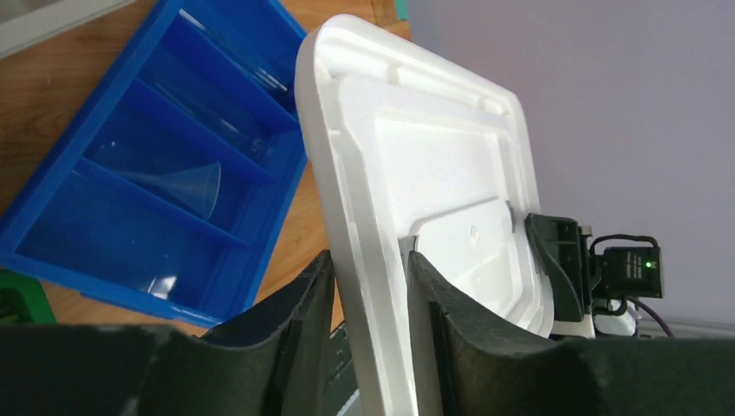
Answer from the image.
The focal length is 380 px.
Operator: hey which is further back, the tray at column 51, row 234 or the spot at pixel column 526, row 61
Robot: the spot at pixel column 526, row 61
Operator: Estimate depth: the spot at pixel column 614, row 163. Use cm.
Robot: 76 cm
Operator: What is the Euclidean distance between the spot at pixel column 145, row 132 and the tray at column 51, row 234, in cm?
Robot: 12 cm
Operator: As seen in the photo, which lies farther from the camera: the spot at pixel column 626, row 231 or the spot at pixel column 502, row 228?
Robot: the spot at pixel column 626, row 231
